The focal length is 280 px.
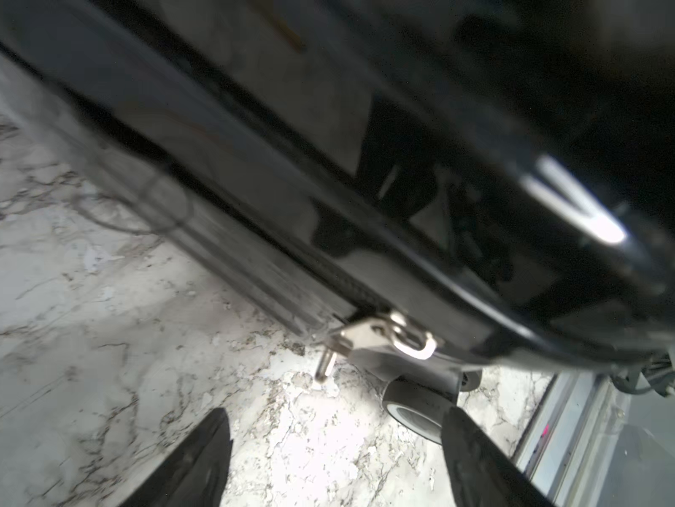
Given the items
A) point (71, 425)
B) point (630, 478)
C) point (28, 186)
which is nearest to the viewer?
point (71, 425)

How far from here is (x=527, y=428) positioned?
0.266 m

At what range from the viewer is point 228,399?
174 mm

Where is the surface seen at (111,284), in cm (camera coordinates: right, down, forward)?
(-13.5, 1.8, 16.6)

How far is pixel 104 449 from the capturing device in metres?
0.144

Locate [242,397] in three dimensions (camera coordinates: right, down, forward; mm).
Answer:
(-60, 86, 177)

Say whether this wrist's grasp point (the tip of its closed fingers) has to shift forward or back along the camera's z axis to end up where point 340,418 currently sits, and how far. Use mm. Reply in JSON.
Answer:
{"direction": "forward", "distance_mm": 105}

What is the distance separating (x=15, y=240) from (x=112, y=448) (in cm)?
12.0

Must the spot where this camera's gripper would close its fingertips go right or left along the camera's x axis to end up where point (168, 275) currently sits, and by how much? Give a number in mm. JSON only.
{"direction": "left", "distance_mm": 107}

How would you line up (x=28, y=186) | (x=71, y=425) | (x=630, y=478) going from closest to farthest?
(x=71, y=425) < (x=28, y=186) < (x=630, y=478)

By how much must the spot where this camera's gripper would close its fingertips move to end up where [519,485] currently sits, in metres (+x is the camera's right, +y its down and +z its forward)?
(0.043, -0.003, -0.031)

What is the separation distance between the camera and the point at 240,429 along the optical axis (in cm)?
17.2

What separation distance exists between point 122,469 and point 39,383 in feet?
0.196

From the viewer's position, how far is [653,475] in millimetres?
321

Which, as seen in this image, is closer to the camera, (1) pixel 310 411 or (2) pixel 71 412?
(2) pixel 71 412

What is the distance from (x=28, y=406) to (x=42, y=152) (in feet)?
0.448

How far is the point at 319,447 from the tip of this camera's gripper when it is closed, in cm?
11.7

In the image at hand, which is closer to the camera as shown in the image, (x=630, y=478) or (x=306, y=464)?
(x=306, y=464)

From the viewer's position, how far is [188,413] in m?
0.163

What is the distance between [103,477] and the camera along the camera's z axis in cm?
14.1

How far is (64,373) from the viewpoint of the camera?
14.6 cm

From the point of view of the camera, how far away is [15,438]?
0.132 m

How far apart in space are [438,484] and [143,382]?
21.9 cm

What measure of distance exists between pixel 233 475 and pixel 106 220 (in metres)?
0.165

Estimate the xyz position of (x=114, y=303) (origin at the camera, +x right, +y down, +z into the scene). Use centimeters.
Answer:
(-13.2, 2.8, 16.3)

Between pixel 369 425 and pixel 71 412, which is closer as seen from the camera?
pixel 71 412

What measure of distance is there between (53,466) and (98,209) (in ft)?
0.429
